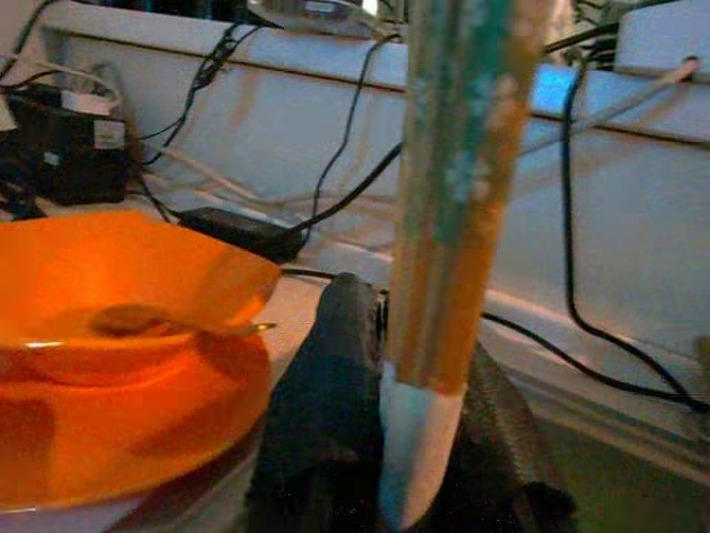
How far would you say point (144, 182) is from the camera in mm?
593

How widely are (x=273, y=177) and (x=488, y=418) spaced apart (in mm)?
474

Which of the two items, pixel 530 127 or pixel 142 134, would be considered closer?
pixel 530 127

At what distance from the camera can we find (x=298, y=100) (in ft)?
1.543

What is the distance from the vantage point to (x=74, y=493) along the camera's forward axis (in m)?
0.176

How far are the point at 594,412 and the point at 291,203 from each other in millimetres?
355

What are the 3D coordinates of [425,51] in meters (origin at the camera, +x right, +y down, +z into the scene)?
(0.008, -0.022, 0.045)

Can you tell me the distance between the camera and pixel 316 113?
46.2 centimetres

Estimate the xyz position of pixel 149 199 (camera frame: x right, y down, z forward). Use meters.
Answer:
(-0.274, -0.085, 0.591)

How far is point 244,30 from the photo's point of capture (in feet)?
1.544

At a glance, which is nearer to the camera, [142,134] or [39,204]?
[39,204]

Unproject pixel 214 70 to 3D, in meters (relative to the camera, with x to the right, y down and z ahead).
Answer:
(-0.157, -0.218, 0.499)

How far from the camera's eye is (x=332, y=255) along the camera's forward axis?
48.6cm

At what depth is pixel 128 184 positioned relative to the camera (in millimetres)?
600

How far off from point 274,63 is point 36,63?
39.9 centimetres

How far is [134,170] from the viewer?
0.594 m

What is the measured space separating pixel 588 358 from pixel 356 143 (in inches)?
11.56

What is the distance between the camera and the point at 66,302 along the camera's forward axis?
0.304m

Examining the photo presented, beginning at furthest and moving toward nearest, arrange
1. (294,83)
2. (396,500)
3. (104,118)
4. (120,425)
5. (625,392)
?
(104,118)
(294,83)
(625,392)
(120,425)
(396,500)

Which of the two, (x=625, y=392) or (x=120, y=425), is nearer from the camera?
(x=120, y=425)

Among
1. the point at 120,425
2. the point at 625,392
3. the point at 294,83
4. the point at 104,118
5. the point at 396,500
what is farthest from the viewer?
the point at 104,118

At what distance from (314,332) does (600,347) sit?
0.380 meters

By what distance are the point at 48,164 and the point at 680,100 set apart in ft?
2.067
